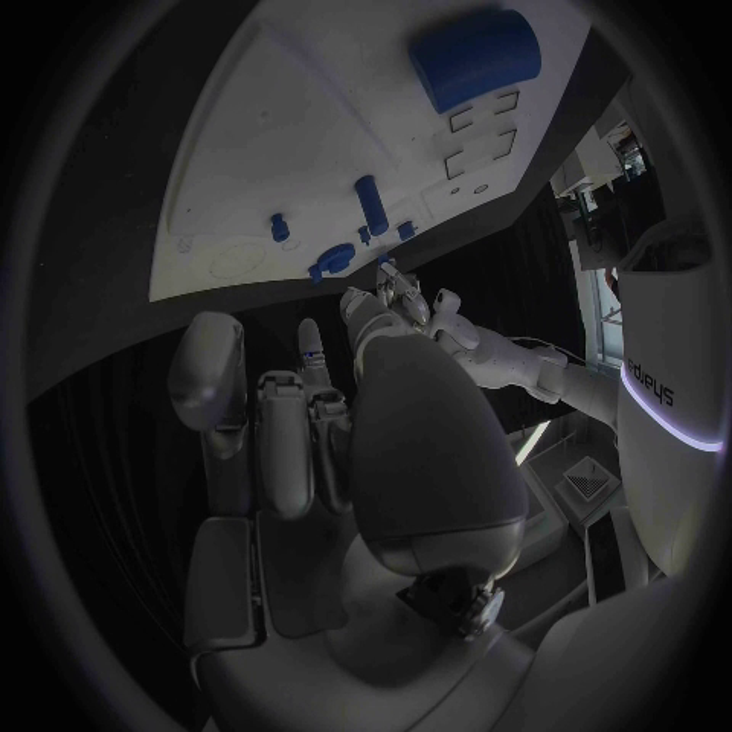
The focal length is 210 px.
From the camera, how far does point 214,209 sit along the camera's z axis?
0.300ft

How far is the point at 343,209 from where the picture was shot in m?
0.170

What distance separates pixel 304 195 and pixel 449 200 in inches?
8.49

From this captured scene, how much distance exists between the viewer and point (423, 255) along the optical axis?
60.5 cm

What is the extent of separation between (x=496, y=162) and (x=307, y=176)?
0.691 ft

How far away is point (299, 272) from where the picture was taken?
0.311 metres

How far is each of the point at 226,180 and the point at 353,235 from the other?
0.208 meters

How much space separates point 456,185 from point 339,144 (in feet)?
0.594

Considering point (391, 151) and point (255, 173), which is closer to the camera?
point (255, 173)

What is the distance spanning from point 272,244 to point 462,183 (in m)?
0.234

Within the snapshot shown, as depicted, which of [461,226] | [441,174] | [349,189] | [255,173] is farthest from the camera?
[461,226]

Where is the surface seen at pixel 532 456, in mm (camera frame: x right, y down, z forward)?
(2422, 1038, 2165)

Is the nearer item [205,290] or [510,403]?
[205,290]

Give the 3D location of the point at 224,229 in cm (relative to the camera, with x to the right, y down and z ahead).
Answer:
(-9.5, -7.6, 11.3)

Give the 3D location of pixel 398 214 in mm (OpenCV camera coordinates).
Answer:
(50, -158, 239)

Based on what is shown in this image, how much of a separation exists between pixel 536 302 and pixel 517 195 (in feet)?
3.398

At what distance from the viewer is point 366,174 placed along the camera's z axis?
0.132 meters

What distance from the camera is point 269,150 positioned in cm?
7.7

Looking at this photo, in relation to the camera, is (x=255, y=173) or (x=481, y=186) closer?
(x=255, y=173)

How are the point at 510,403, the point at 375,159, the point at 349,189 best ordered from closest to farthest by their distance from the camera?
the point at 375,159, the point at 349,189, the point at 510,403

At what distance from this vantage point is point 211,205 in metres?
0.087

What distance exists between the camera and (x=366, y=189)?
0.443ft

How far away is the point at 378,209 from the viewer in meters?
0.138
